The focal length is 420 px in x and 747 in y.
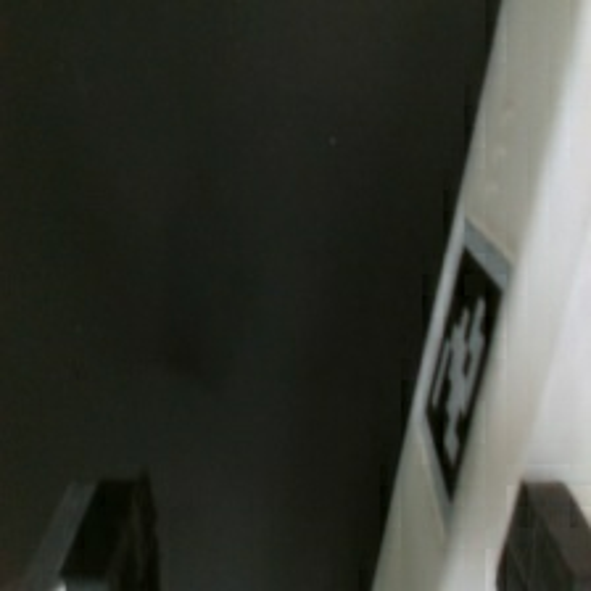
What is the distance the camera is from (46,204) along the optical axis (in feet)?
0.307

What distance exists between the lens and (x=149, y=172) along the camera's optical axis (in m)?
0.090

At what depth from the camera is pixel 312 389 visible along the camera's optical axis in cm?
9.2

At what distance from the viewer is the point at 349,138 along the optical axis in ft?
0.276

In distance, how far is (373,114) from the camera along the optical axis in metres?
0.083

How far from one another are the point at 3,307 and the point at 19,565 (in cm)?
4.0

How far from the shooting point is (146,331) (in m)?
0.095

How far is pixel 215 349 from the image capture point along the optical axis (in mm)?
94

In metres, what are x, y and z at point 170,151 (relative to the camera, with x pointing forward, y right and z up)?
(0.089, -0.028, 0.017)

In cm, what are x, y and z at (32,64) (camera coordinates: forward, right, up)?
(9.0, -5.7, 2.7)

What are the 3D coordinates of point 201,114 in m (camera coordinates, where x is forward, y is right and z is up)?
(0.087, -0.020, 0.021)

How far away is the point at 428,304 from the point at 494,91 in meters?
0.026

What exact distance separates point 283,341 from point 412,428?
29mm

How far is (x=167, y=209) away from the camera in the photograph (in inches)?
3.57

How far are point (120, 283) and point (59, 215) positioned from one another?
0.052 ft

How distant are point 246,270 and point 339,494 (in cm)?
3.6

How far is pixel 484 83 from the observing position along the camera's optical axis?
8.0cm
